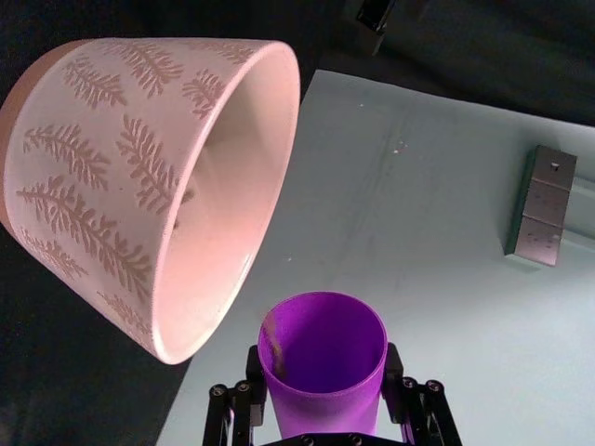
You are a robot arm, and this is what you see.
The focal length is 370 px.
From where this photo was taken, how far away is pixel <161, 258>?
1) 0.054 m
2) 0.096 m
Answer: 2) 0.096 m
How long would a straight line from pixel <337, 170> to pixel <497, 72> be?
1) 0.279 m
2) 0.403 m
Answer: 2) 0.403 m
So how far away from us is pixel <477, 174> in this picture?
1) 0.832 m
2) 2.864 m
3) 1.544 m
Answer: 1) 0.832 m
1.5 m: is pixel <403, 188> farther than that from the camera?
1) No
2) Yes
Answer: 1) No
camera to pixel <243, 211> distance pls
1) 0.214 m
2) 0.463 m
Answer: 1) 0.214 m
